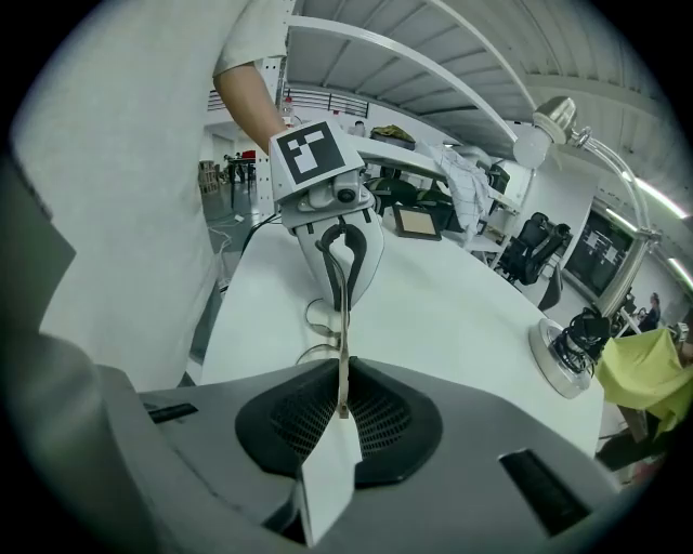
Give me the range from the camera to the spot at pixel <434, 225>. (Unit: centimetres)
48.2 cm
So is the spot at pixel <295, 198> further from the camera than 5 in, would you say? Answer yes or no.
yes
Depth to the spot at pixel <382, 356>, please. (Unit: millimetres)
155 mm
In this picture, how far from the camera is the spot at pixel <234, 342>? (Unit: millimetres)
142 mm
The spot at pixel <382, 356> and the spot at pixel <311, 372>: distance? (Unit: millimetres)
93 mm
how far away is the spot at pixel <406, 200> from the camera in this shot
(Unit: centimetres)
87.1 cm
